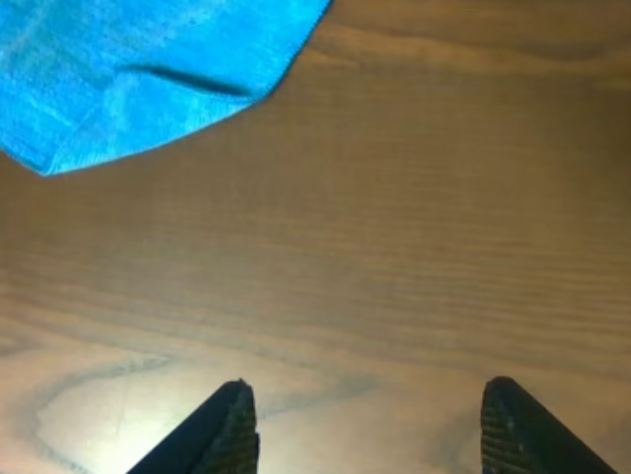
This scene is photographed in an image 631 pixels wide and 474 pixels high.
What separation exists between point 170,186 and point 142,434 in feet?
0.459

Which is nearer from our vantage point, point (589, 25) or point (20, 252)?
point (589, 25)

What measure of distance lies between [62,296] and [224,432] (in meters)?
0.288

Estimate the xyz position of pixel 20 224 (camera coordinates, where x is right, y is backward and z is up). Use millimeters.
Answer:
(-173, -347, 8)

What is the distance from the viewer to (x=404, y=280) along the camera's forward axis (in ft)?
1.034

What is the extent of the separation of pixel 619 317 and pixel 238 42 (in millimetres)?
267

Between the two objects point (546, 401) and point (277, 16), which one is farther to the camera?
point (277, 16)

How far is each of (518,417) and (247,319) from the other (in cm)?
25.4

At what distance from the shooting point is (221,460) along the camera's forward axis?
8.3 cm

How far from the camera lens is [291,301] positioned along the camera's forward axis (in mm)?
322

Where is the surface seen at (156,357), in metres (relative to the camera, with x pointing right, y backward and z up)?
(-0.088, -0.329, -0.068)

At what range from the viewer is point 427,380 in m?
0.309

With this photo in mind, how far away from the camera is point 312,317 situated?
0.320 metres

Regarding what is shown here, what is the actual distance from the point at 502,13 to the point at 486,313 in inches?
6.92

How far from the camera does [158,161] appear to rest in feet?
1.115

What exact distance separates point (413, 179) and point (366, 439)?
146 mm

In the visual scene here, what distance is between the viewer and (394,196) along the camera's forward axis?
1.050 feet

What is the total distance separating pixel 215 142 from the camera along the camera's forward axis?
33.7 cm

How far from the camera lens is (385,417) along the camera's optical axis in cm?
31.0

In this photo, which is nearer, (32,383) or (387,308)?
(387,308)

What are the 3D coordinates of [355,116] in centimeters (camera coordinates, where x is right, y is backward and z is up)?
(2.4, -32.7, 7.0)
